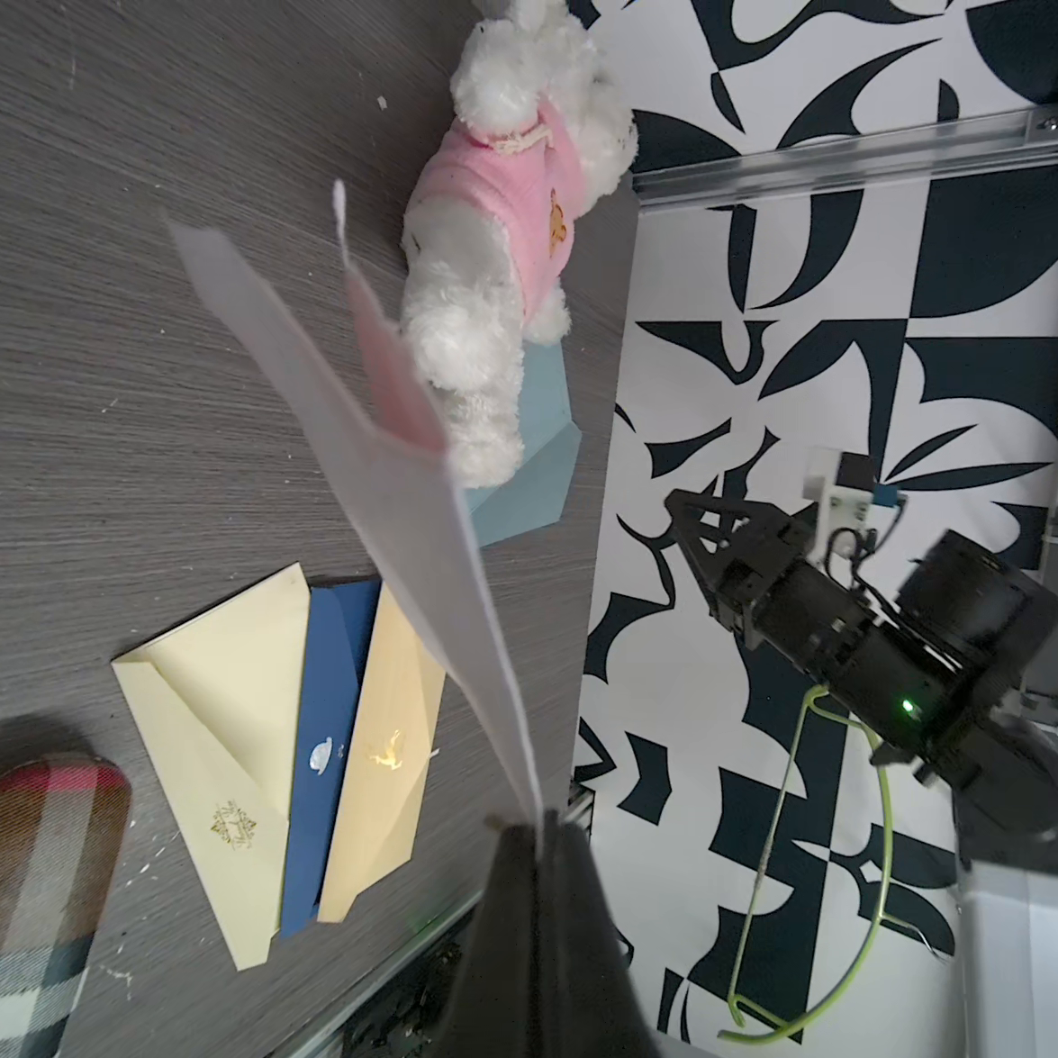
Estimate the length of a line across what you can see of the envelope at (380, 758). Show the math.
Real size ≈ 5.6 cm
Opposite edges: (348, 752), (428, 768)
Size in the image = √((428 - 348)² + (768 - 752)²) = 82 px
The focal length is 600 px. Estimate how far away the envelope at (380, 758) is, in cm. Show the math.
Distance = focal length · real size / size in the image = 600 · 5.6 / 82 = 41.0 cm
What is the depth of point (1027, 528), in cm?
57.1
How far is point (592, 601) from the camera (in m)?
0.748
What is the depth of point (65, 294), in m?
0.260
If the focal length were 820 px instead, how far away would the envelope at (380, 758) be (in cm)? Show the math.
Distance = focal length · real size / size in the image = 820 · 5.6 / 82 = 56.0 cm
